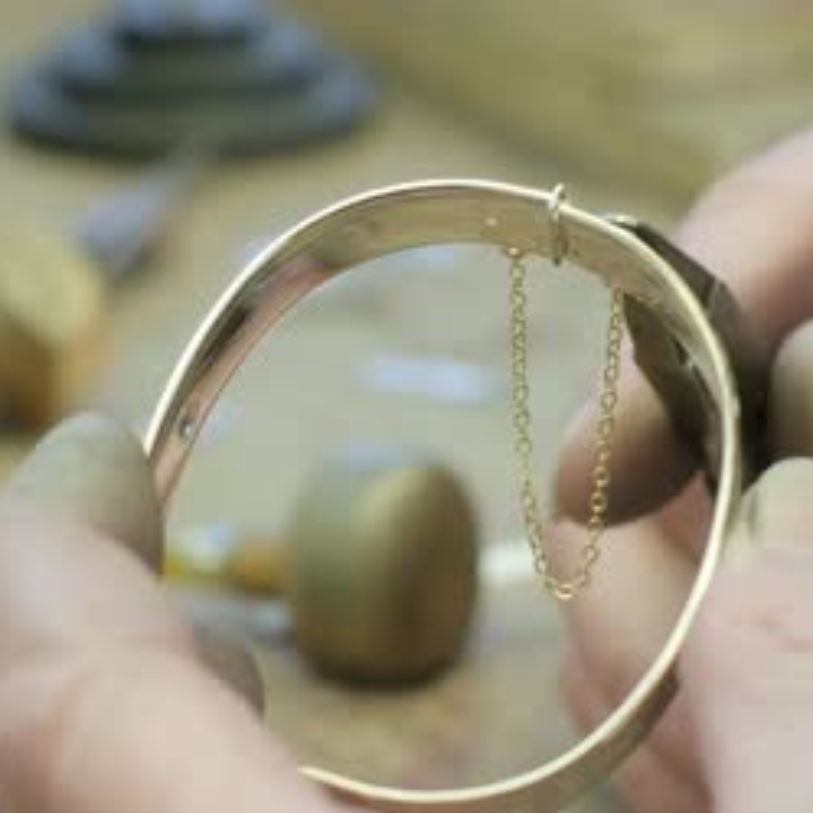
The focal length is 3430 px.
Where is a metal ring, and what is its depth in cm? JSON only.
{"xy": [507, 233], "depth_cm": 33.6}
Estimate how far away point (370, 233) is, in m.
0.34
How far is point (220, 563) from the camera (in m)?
0.43
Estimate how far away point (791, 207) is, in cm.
38.5
